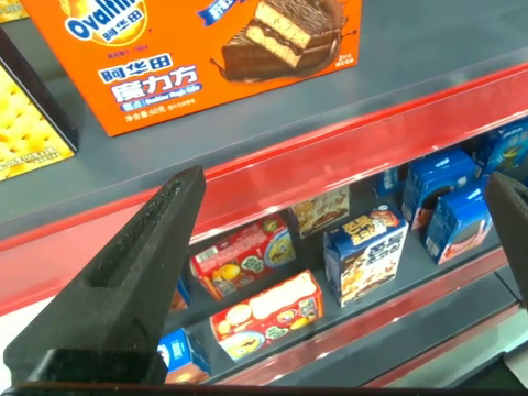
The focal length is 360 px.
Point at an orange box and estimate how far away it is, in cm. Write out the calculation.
Location: (184, 55)
Edge pixels: (65, 68), (344, 68)
Apparent span = 344 - 65 = 279 px
Physical span: about 15.8 cm
Distance = focal length * physical span / apparent span = 360 * 15.8 / 279 = 20.4 cm
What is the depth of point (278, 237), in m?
0.521
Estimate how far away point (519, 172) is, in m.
0.633
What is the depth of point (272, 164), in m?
0.202
